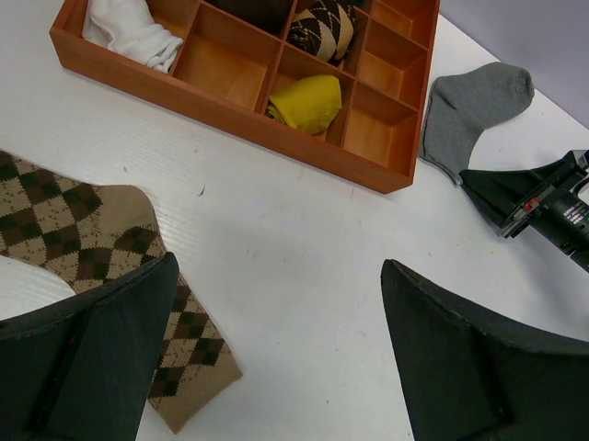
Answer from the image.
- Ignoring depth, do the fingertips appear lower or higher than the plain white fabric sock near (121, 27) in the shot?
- Lower.
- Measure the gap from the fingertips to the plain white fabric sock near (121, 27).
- 26.9 centimeters.
